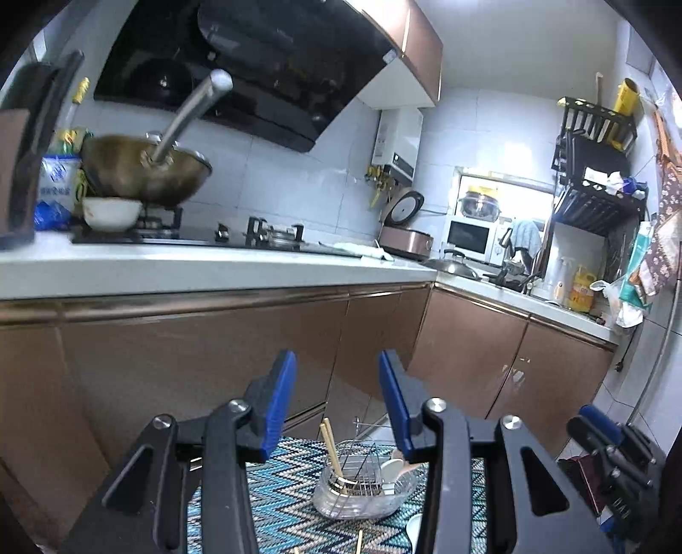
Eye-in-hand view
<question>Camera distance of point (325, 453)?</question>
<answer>0.429 metres</answer>
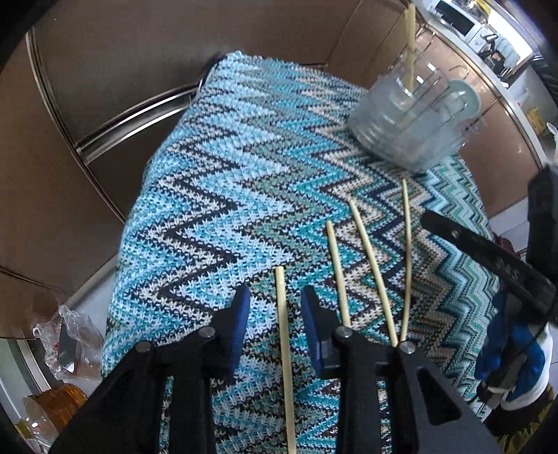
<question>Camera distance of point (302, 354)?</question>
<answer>0.130 metres</answer>
